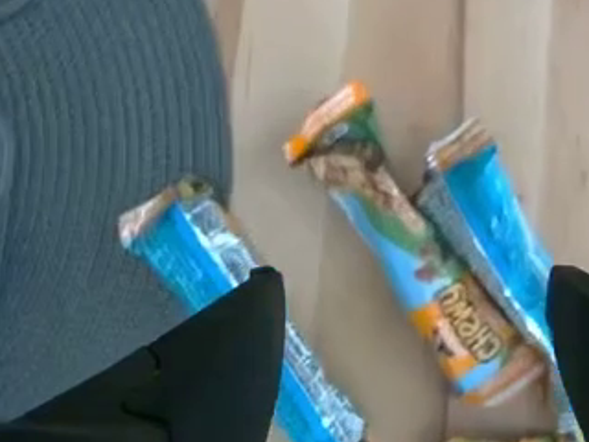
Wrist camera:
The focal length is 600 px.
Input: How distant is the wrapper at [490, 363] from the gripper fingertips? Answer in mm.
Output: 130 millimeters
